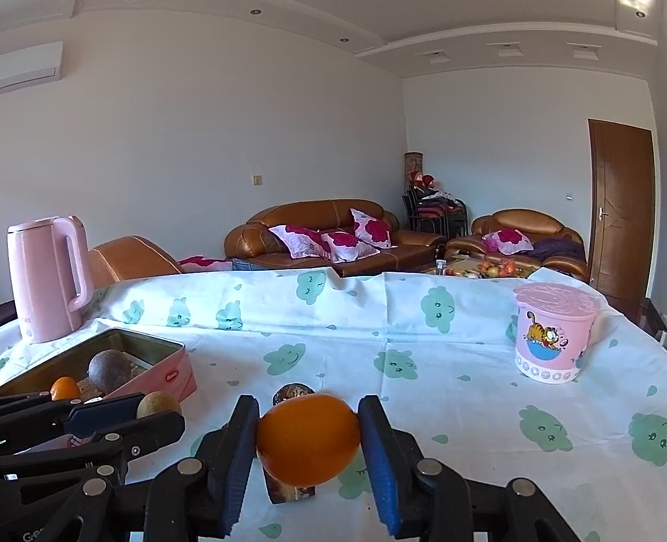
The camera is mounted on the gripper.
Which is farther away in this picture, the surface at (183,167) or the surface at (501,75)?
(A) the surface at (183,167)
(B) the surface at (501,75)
B
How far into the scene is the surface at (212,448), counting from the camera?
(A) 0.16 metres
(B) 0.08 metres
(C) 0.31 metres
B
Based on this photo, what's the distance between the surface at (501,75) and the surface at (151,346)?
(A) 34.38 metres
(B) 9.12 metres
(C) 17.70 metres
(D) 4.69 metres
D
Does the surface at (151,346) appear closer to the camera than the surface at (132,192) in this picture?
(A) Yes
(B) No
A
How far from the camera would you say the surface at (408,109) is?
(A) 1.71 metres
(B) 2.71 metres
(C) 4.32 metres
C
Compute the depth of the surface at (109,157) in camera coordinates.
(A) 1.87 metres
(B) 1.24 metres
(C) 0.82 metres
A
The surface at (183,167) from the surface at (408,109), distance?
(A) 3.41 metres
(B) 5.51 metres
A
